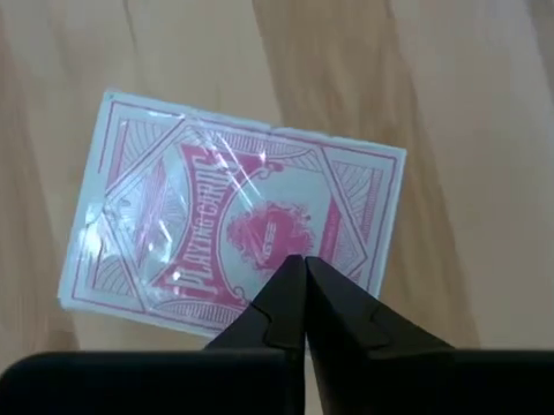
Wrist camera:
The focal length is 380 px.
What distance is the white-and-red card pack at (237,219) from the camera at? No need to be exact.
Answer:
Roughly 10 cm.
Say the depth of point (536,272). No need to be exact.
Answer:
Roughly 12 cm.
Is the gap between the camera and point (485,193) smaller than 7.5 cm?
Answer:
No.
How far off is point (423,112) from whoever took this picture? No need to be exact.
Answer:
Roughly 12 cm.
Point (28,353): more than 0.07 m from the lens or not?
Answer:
Yes.
